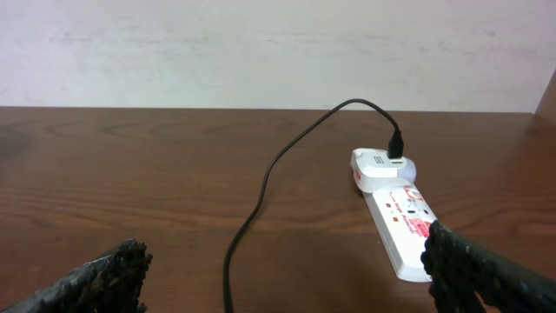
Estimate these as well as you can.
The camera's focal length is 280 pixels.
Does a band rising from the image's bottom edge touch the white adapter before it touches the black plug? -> yes
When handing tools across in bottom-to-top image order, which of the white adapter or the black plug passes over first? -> the white adapter
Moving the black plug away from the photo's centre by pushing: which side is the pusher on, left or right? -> left
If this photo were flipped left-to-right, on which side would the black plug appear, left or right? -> left
